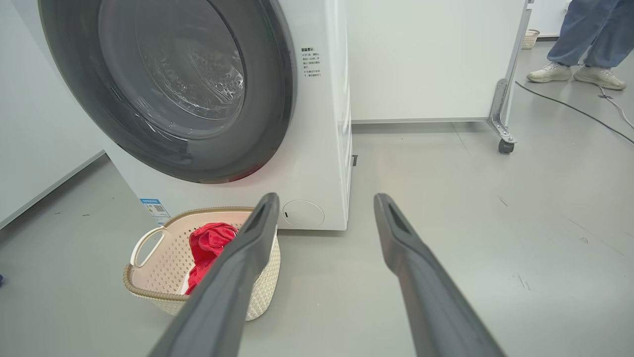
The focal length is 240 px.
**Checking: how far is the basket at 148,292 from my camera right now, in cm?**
Looks like 42.7 centimetres.

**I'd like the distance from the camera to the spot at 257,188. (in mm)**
It's about 590 millimetres away.

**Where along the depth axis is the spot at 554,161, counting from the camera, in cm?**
82.7 centimetres or so.

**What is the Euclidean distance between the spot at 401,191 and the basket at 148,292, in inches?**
Roughly 28.2 inches.

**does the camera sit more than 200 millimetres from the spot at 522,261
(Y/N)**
Y

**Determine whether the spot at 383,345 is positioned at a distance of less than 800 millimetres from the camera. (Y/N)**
Y

